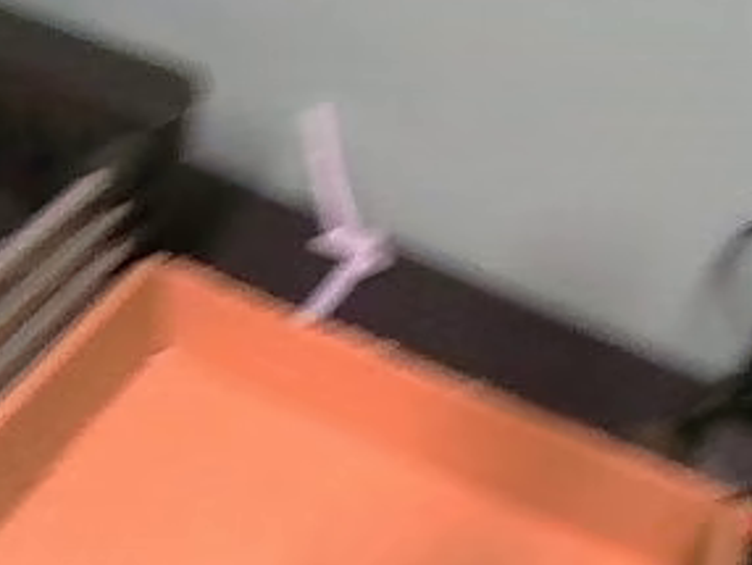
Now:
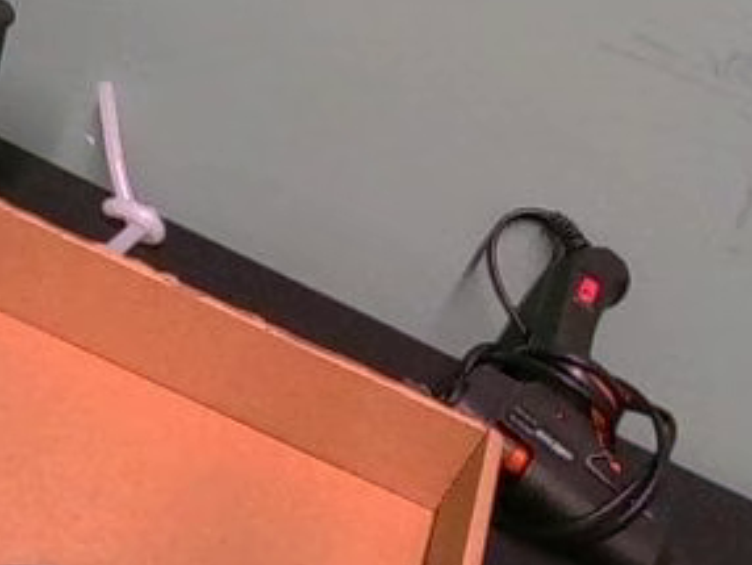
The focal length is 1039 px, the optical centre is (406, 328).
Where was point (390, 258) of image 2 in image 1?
[624, 271]
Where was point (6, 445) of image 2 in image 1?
[229, 535]
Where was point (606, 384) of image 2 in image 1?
out of view
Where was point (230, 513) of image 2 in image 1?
out of view
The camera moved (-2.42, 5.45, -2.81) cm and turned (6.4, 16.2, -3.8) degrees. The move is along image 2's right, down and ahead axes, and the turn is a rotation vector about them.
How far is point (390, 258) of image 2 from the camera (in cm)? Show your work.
Match in image 1: (624, 271)
Lens distortion: small
Without the rotation = (624, 271) rotated by (-6.4, -16.2, 3.8) degrees = (326, 392)
Parallax in y = 392 - 258 = 134 px
Pixels from centre = 392 - 328 = 64 px
Depth = (focal length · move down - pixels from centre · move ahead) / parallax = (1039 · 5.45 - 64 · (-2.81)) / 134 = (5662.55 - (-179.84)) / 134 = 5842.39 / 134 = 43.6 cm
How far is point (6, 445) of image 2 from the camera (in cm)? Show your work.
Match in image 1: (229, 535)
Lens distortion: small
Without the rotation = (229, 535) rotated by (-6.4, -16.2, 3.8) degrees = (-129, 662)
Parallax in y = 662 - 445 = 217 px
Pixels from centre = 662 - 328 = 334 px
Depth = (focal length · move down - pixels from centre · move ahead) / parallax = (1039 · 5.45 - 334 · (-2.81)) / 217 = (5662.55 - (-938.54)) / 217 = 6601.09 / 217 = 30.4 cm
